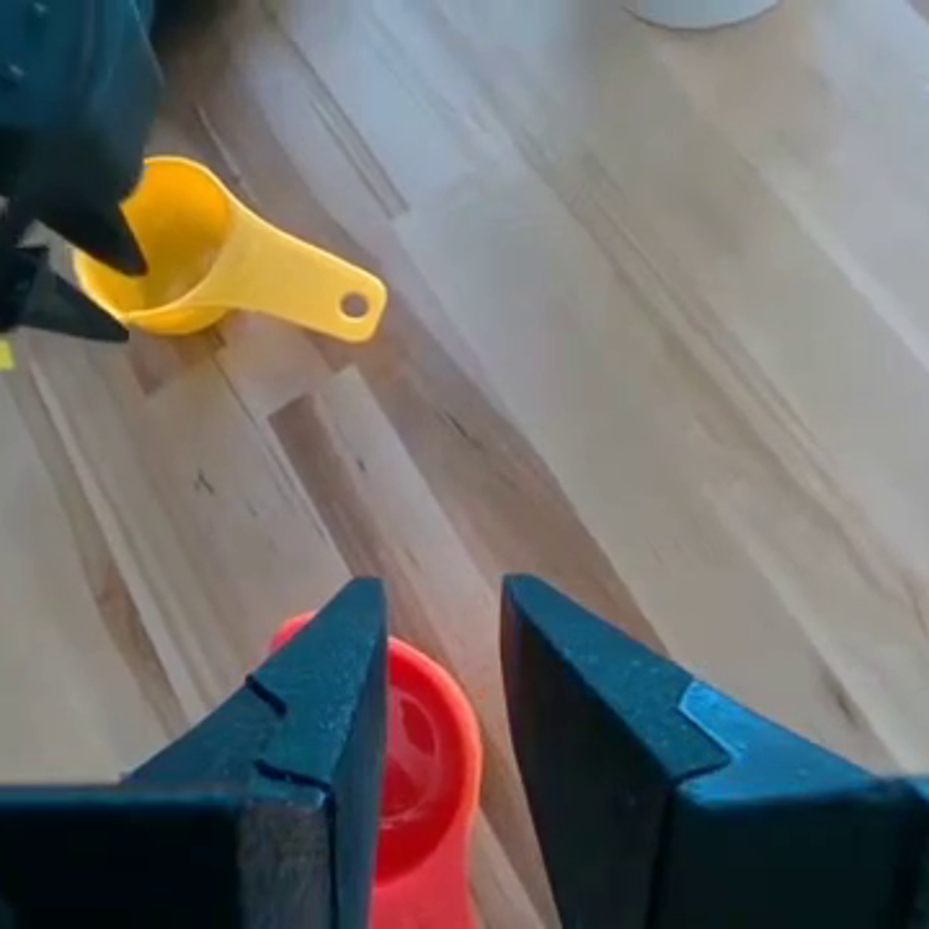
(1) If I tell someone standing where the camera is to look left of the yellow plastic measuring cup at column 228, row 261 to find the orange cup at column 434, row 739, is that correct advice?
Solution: No
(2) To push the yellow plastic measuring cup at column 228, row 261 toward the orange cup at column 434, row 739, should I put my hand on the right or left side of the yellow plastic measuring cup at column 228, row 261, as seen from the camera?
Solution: Left
